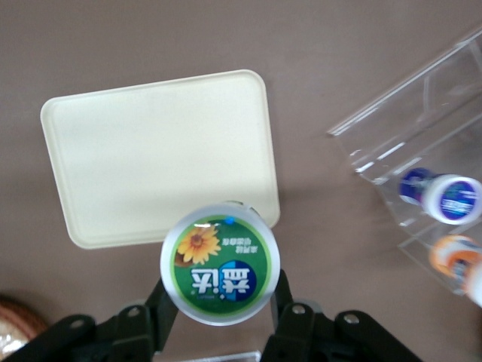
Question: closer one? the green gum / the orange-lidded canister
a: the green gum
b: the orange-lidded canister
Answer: a

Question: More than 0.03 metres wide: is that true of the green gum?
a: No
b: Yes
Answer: b

